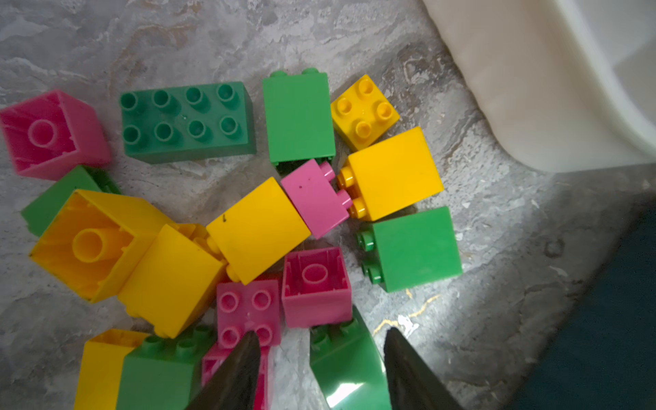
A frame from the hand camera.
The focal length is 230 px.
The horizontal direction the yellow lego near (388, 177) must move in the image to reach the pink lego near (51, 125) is left.
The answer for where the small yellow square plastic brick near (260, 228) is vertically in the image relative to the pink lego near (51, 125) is down.
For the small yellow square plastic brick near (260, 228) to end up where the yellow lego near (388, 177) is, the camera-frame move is 60 mm to the right, 23 mm up and 2 mm forward.
